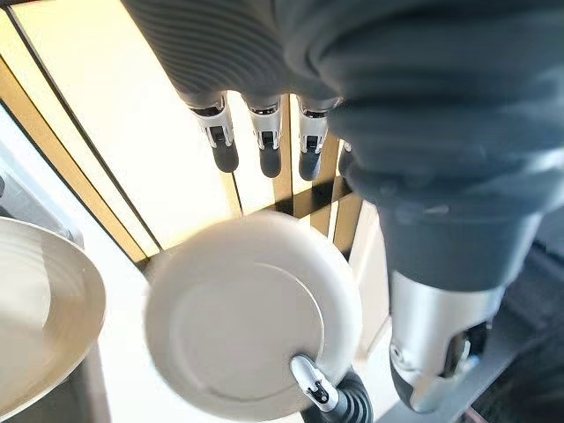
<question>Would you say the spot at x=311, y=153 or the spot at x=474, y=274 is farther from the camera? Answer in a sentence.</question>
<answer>The spot at x=311, y=153 is farther.</answer>
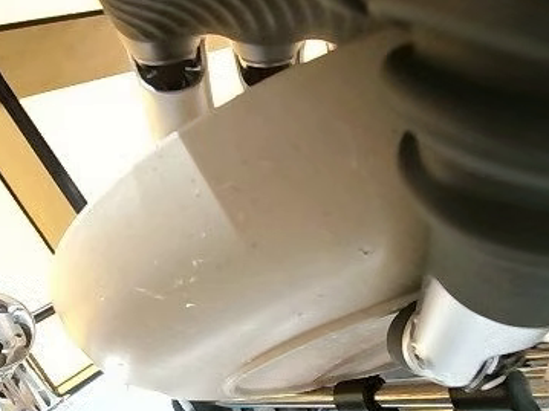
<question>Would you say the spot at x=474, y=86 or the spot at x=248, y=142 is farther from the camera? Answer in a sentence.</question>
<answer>The spot at x=248, y=142 is farther.</answer>
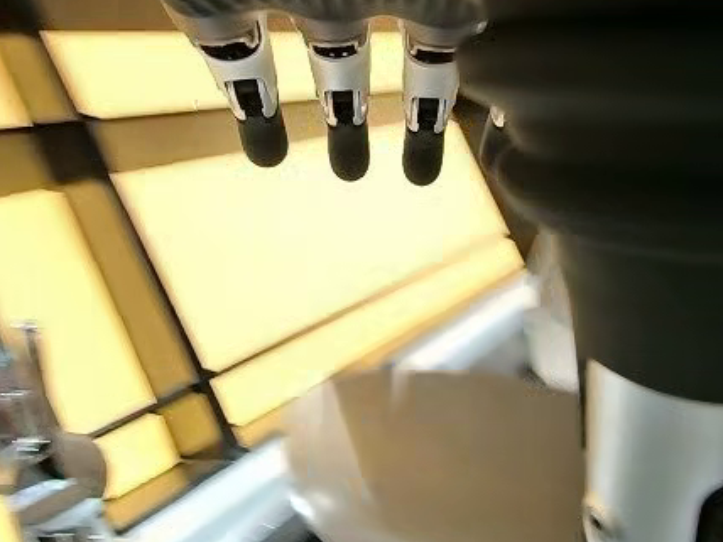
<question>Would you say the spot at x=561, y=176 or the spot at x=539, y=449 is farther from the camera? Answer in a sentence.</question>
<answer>The spot at x=539, y=449 is farther.</answer>
